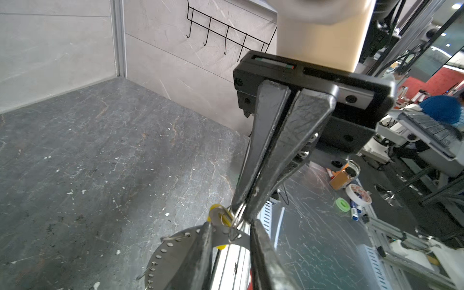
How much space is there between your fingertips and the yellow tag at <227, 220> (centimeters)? 0.6
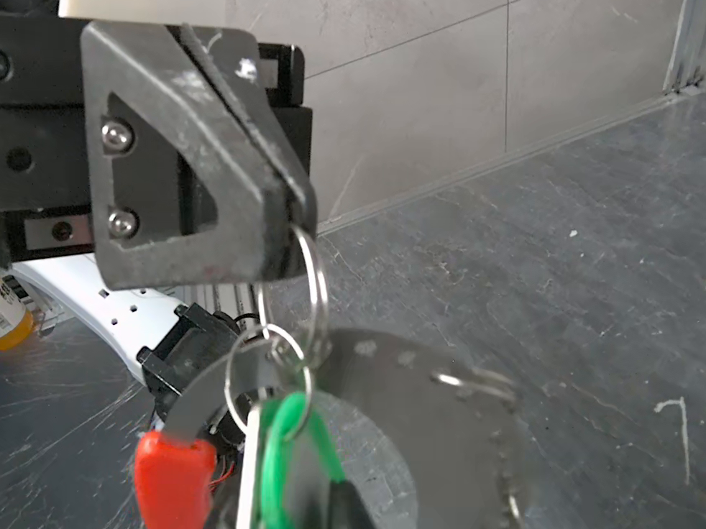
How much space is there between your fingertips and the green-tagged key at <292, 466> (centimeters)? 1.6
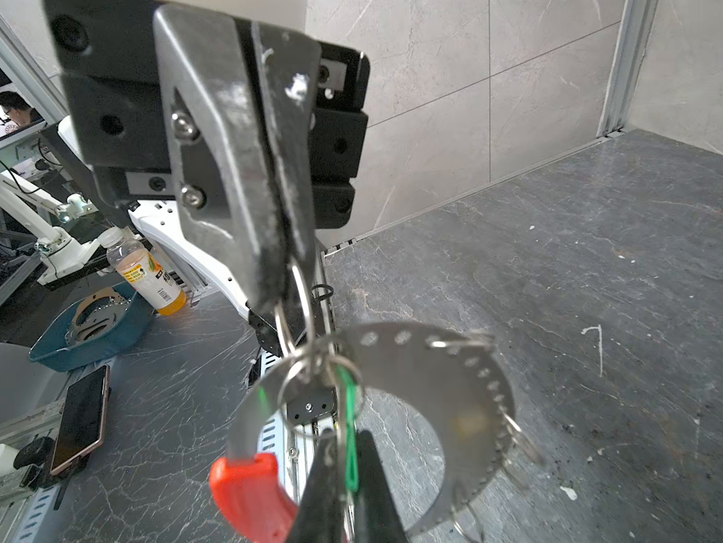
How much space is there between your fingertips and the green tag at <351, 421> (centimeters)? 1.6
